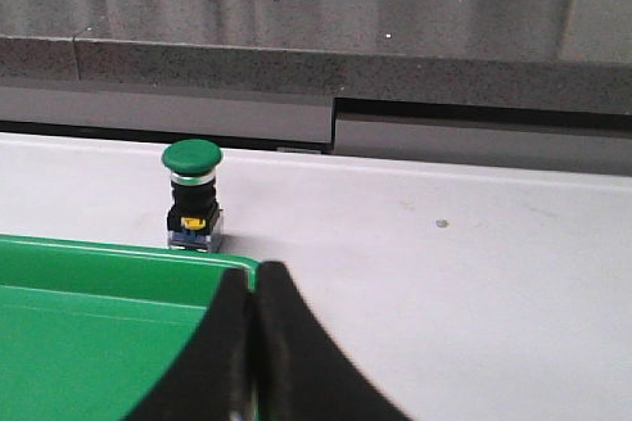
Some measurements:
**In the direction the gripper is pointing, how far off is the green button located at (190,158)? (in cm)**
Roughly 26.7cm

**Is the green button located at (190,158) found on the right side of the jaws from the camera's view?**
No

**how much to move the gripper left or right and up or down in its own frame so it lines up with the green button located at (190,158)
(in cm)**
4.1cm to the left, 7.8cm down

